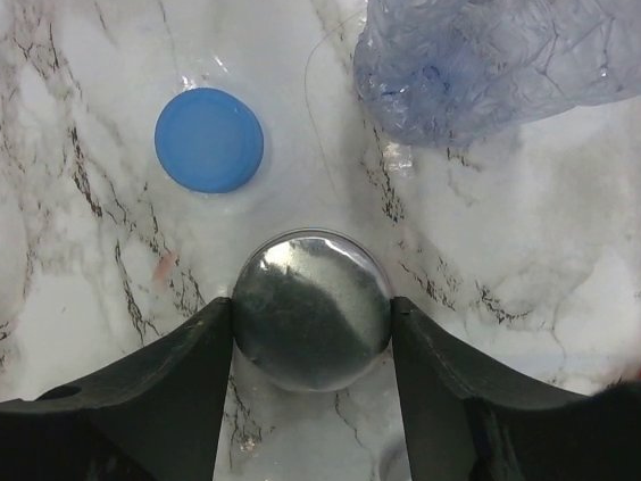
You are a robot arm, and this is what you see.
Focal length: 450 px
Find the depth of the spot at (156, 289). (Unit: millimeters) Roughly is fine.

Roughly 155 mm from the viewpoint.

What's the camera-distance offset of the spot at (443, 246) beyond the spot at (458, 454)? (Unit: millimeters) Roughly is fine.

79 mm behind.

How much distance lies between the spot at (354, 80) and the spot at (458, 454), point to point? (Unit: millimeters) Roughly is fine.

I get 114 mm.

